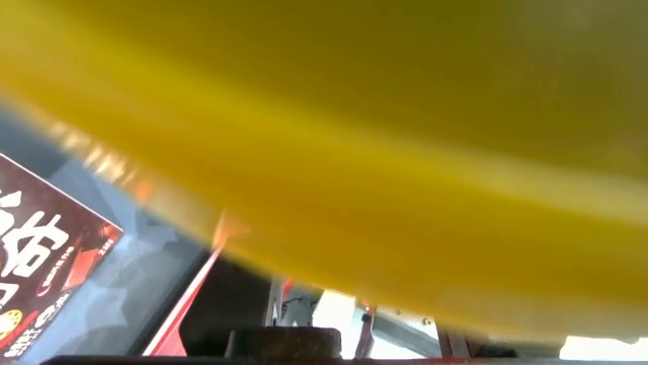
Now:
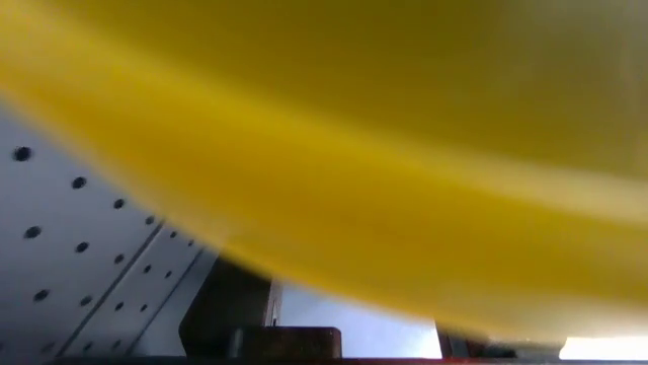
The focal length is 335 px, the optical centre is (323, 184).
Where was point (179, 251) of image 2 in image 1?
out of view
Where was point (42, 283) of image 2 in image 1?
out of view
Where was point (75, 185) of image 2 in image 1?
out of view
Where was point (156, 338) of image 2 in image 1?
out of view
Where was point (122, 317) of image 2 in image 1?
out of view
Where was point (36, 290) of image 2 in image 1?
out of view
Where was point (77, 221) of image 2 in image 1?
out of view
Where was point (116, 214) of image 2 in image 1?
out of view
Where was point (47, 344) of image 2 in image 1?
out of view
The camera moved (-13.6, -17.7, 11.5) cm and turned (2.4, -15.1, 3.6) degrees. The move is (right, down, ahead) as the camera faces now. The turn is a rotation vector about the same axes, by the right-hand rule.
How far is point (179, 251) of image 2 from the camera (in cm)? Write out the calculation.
In image 1: out of view, so can't triangulate
Depth by eye ≈ 22.9 cm
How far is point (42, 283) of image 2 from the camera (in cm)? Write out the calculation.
In image 1: out of view, so can't triangulate
Depth by eye ≈ 15.0 cm
